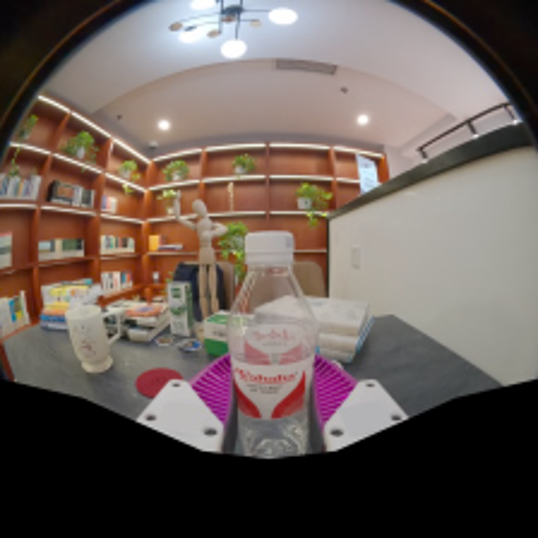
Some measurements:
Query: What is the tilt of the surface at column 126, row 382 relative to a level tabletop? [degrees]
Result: 0
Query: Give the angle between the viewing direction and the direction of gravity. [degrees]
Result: 84
